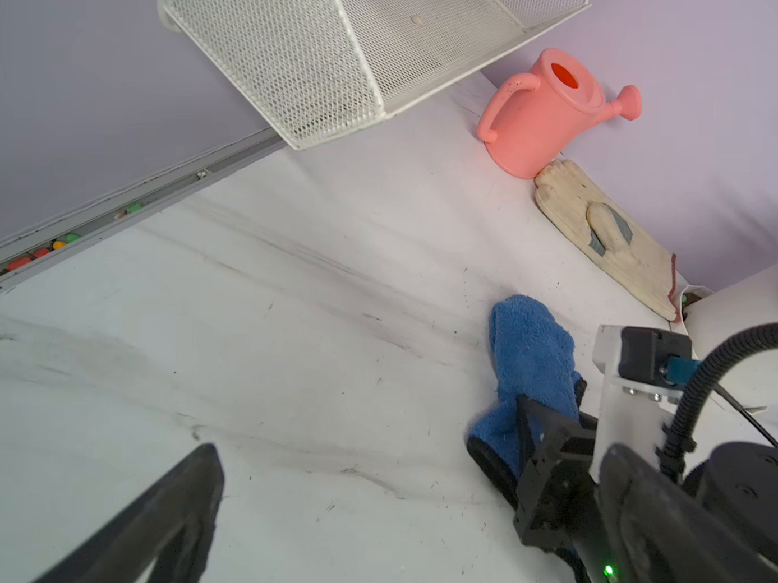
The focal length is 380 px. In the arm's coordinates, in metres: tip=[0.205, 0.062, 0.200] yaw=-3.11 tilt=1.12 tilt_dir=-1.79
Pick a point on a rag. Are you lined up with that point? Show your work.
Rag: at (529, 351)
Going straight down, the gripper lands at: (281, 498)
Error right in the image ~ 0.182 m
Error up in the image ~ 0.104 m
Image right, in the arm's axes = (cos(yaw), sin(yaw)) = (cos(-3.11), sin(-3.11)) = (-1.000, -0.032)
Image up, in the arm's axes = (-sin(yaw), cos(yaw)) = (0.032, -1.000)
Move = error right * image right + error up * image up = 0.182 * (-1.000, -0.032) + 0.104 * (0.032, -1.000) = (-0.179, -0.110) m
Goal = tip + move = (0.205, 0.062) + (-0.179, -0.110) = (0.026, -0.048) m
Length of the move = sqrt((-0.179)**2 + (-0.110)**2) = 0.210 m
Lined up (within 0.02 m)? 0.210 >= 0.02, so no
